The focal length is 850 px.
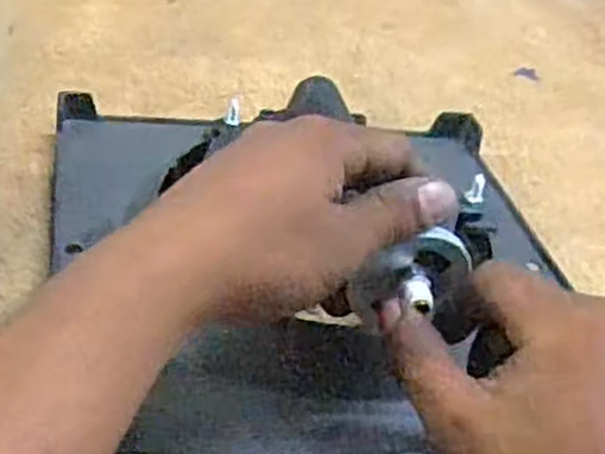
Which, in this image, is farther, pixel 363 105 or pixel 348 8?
pixel 348 8

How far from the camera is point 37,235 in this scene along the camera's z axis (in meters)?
0.490

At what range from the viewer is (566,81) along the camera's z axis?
821 millimetres

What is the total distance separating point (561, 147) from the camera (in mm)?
715

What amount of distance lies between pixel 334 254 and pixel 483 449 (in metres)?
0.086

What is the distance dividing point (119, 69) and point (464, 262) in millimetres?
405

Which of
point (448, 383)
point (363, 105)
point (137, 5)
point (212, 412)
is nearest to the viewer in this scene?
point (448, 383)

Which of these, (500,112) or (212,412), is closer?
(212,412)

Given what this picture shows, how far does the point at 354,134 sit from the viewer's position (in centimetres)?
33.2

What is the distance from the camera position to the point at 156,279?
0.873ft

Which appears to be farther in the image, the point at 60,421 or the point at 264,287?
the point at 264,287

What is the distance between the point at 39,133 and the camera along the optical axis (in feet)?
1.899

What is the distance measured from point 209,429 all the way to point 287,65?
1.406ft

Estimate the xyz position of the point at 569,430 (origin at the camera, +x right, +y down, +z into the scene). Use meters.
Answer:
(0.088, 0.070, 0.310)

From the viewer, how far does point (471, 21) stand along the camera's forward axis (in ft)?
2.960

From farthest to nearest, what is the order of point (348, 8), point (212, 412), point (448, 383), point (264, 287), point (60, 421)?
point (348, 8) → point (212, 412) → point (448, 383) → point (264, 287) → point (60, 421)

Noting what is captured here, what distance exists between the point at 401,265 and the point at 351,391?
75 mm

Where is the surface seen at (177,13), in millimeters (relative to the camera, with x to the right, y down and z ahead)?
(-118, -201, 797)

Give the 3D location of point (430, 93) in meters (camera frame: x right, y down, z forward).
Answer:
(0.103, -0.112, 0.752)

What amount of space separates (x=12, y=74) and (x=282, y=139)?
0.402 meters

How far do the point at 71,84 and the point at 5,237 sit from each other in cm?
20.3

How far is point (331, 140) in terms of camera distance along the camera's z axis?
32.0 cm

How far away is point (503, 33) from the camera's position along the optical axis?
0.890 m
